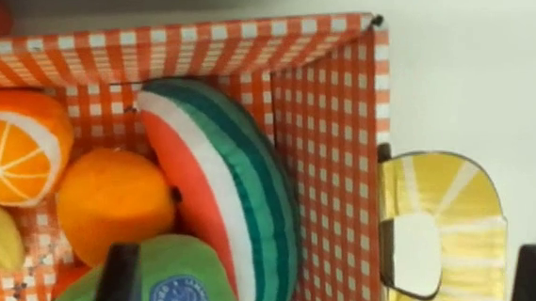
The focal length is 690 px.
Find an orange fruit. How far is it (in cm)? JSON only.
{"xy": [114, 201], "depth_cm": 29.4}
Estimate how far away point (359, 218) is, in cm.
25.9
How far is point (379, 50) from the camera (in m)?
0.232
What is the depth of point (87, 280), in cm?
26.9
